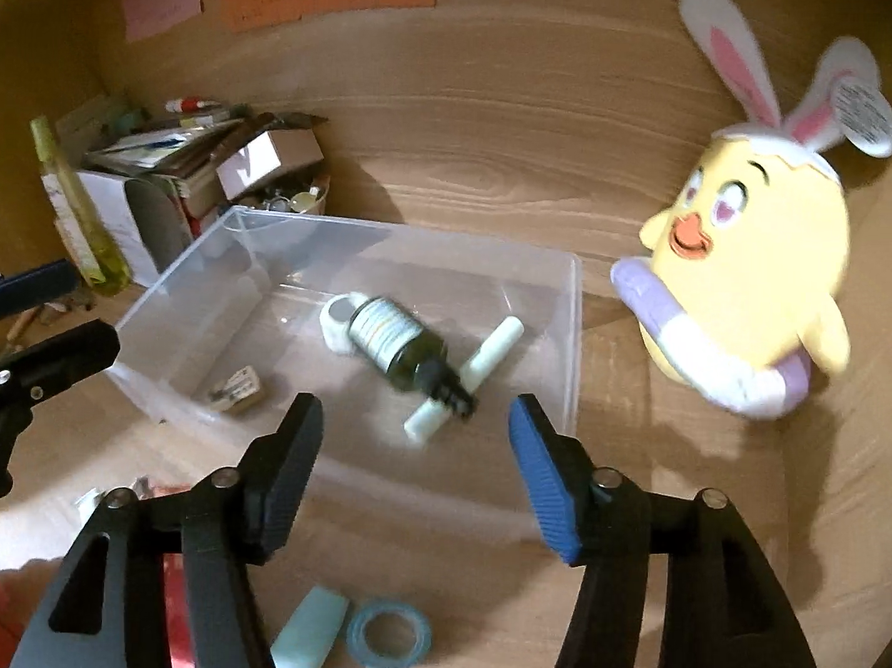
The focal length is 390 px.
<question>I'm curious how wide the dark green bottle is. Give it in centimeters.</question>
<answer>approx. 3.8 centimetres</answer>
<question>longest dimension the dark green bottle
Give it in centimeters.</question>
<answer>approx. 9.1 centimetres</answer>
<question>Which is the closer of the two, the white roll at (334, 317) or the dark green bottle?</question>
<answer>the dark green bottle</answer>
